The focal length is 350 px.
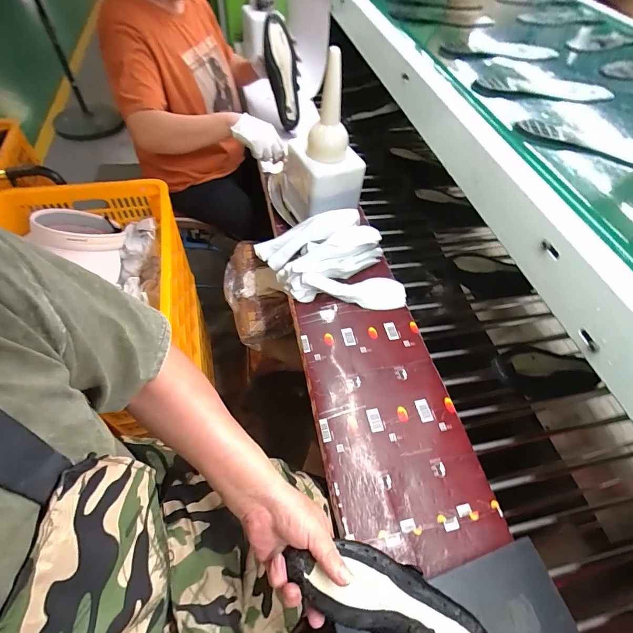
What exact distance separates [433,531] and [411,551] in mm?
45

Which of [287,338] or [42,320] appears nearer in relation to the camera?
[42,320]

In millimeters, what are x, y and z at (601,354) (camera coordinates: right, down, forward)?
(319, 42, 392)

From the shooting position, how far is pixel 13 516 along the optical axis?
0.185m

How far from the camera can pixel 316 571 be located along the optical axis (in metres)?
0.377

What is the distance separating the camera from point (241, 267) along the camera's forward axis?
3.498 ft

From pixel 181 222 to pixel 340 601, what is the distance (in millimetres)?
1170

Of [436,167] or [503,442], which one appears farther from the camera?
[436,167]

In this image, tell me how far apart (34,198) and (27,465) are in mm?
995

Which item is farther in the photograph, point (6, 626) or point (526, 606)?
point (526, 606)

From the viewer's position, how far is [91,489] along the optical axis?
239mm

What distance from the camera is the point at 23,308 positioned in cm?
21.3

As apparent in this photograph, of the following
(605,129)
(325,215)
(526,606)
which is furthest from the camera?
(325,215)

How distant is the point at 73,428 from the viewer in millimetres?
241

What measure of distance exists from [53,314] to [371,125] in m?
1.364

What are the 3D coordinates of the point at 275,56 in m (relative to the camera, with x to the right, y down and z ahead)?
(-0.124, -0.790, 1.062)

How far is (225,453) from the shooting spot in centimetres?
39.2

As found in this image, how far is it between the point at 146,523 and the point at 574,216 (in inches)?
22.86

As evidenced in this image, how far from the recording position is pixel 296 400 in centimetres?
126.8

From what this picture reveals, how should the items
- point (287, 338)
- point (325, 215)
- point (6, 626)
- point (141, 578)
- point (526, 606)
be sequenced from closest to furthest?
point (6, 626) → point (141, 578) → point (526, 606) → point (325, 215) → point (287, 338)

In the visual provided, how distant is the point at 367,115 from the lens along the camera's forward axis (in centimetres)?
130.7

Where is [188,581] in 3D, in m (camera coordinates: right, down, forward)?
(-0.149, 0.309, 0.408)

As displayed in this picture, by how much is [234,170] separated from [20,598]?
1188mm
